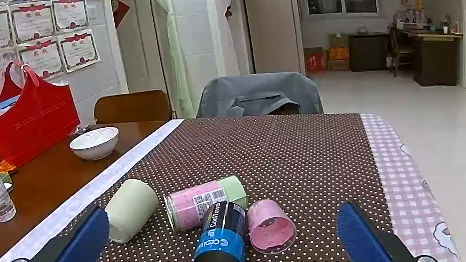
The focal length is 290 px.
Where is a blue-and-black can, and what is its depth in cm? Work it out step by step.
Pixel: (222, 240)
Endpoints: (197, 241), (245, 241)
Size in the image = 245 - 197 = 48 px
Real size: about 6.3 cm
Depth = focal length * real size / size in the image = 290 * 6.3 / 48 = 38.1 cm
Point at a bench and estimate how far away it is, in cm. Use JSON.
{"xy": [60, 173], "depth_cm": 75.0}
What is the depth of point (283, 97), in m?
1.135
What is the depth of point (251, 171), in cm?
62.6
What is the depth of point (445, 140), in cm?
189.3
